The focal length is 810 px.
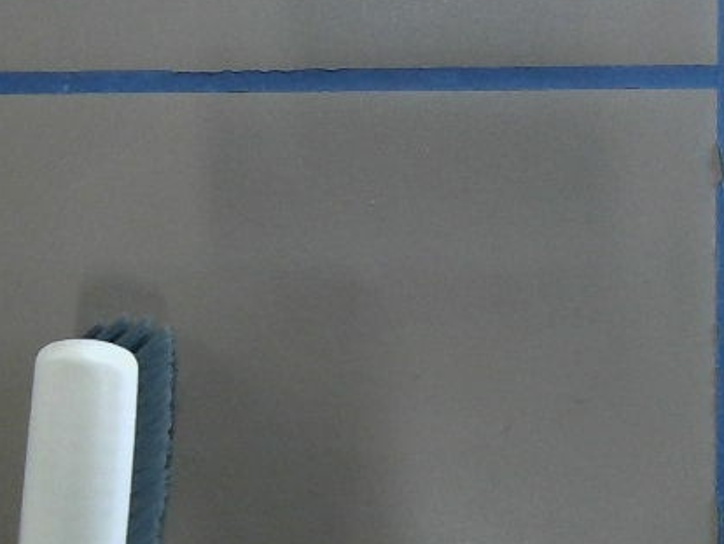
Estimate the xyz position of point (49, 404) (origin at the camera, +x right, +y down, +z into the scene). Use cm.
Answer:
(-11.4, 4.9, 30.0)

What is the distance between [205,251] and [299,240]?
4.2cm

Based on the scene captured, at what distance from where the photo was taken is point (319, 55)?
0.36 meters

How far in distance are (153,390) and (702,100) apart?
10.44 inches

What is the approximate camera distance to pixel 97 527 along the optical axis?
300 millimetres

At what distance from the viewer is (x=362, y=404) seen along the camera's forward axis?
35.3 centimetres

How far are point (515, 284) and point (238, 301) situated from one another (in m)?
0.12

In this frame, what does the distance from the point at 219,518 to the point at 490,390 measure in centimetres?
13.2

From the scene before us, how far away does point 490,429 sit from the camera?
34.8 cm

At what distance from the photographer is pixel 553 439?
345 millimetres

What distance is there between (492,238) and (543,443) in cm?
9.1

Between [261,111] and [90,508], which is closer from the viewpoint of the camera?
[90,508]

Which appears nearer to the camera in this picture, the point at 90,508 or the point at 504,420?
the point at 90,508

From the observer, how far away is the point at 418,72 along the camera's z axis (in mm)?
353

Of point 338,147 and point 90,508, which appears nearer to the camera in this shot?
point 90,508

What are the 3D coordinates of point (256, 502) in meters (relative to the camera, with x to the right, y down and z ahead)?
(-0.046, 0.101, 0.356)

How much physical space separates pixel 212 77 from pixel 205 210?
59 mm

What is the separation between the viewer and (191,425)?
14.13 inches

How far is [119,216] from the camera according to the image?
363mm

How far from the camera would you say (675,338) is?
0.34m

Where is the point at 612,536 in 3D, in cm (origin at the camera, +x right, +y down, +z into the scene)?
(10.8, 11.3, 34.3)
